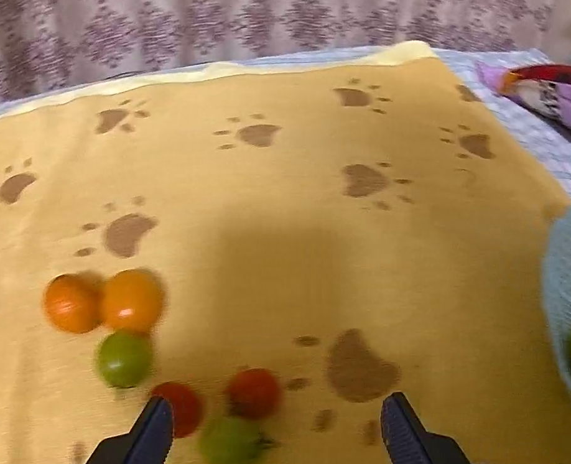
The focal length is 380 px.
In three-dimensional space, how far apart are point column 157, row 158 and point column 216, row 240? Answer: Roughly 12 centimetres
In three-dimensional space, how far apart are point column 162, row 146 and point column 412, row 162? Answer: Roughly 23 centimetres
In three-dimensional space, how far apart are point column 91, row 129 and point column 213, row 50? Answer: Roughly 49 centimetres
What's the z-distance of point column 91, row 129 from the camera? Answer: Roughly 35 centimetres
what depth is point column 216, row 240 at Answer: Roughly 26 centimetres
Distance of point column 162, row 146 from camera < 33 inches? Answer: Yes
